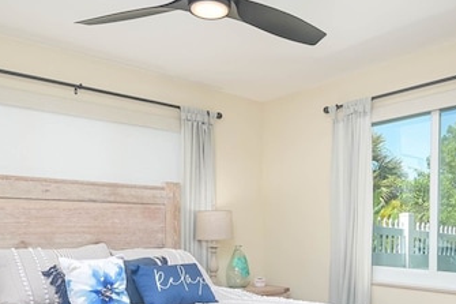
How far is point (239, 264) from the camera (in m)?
4.12
